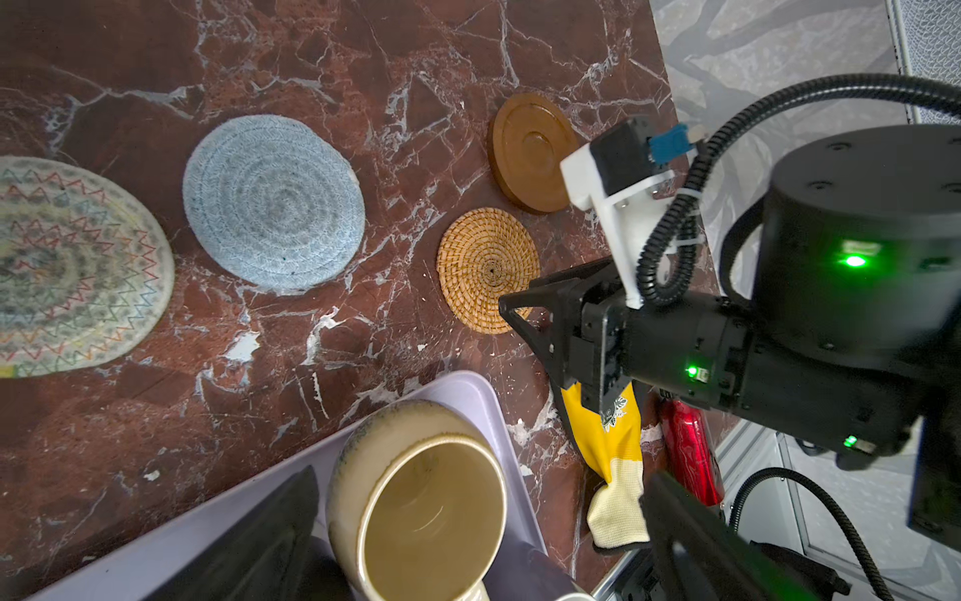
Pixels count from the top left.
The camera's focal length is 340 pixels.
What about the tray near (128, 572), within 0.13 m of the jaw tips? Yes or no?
No
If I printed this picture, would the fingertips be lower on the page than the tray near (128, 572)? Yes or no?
No
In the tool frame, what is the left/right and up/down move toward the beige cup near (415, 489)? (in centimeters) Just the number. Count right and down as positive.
[-4, 14]
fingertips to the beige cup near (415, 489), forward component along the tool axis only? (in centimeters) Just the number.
10
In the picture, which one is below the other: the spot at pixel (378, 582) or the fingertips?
The spot at pixel (378, 582)
